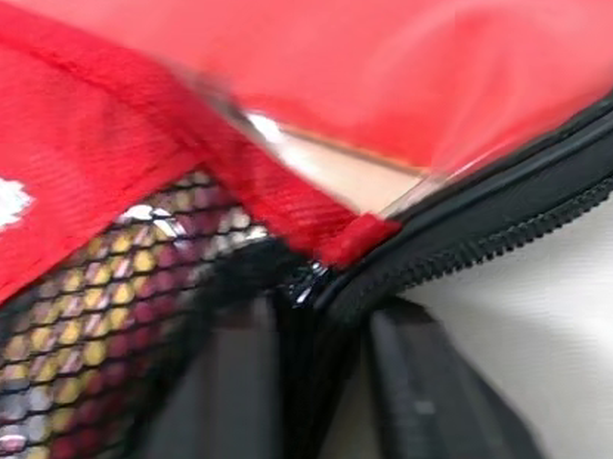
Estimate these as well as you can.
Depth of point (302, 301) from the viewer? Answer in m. 0.088
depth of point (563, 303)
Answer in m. 0.098
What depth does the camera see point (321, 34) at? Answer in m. 0.110
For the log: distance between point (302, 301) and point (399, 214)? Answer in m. 0.019
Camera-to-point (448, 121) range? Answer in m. 0.097
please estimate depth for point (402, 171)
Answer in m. 0.098
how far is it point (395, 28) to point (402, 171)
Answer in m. 0.028
